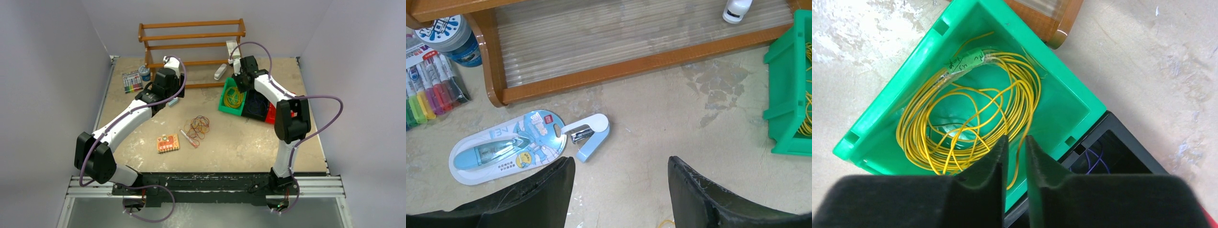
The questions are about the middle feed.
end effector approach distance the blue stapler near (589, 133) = 127 millimetres.
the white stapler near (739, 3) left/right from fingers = Right by 155 millimetres.
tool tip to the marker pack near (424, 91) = 360 millimetres.
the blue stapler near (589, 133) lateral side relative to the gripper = Left.
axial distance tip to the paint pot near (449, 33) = 204 millimetres.
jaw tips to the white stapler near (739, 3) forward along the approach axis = 259 millimetres.
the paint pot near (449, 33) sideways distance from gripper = Left by 225 millimetres.
